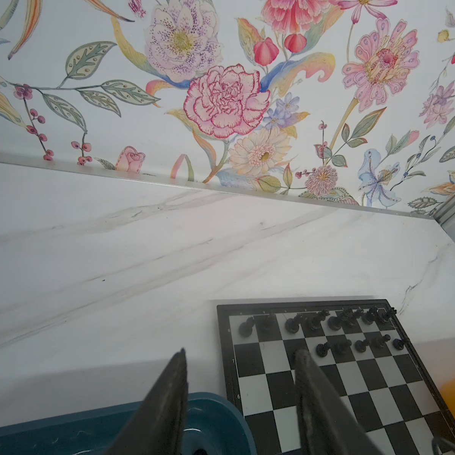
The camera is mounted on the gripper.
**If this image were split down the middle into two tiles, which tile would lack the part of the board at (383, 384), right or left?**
left

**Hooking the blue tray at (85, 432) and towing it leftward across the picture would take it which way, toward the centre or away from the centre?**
away from the centre

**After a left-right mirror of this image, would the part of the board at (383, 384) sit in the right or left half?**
left

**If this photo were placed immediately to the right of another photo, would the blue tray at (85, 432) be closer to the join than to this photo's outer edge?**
yes

